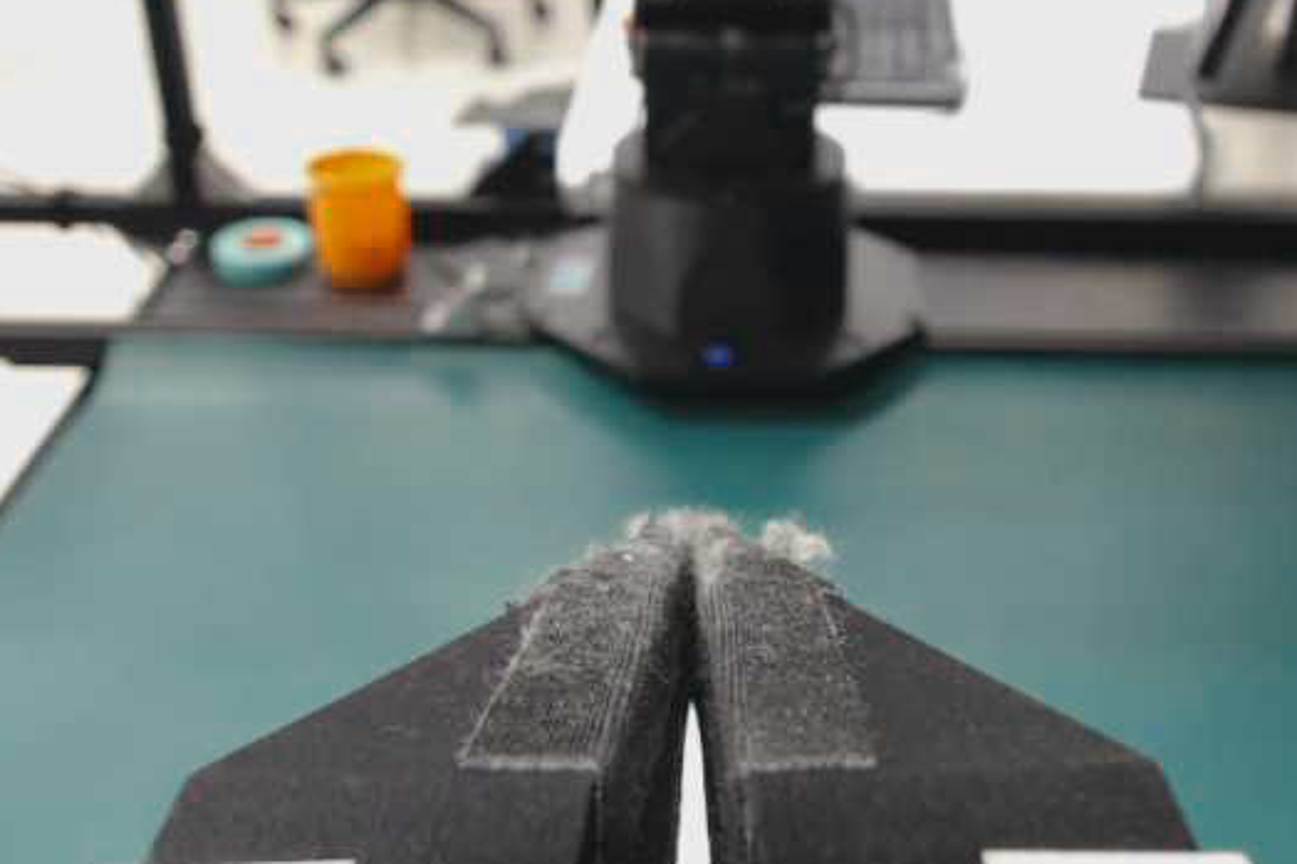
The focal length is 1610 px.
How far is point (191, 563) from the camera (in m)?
0.666
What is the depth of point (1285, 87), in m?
1.299
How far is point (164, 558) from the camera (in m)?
0.669
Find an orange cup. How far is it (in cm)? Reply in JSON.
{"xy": [357, 199], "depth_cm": 87.4}
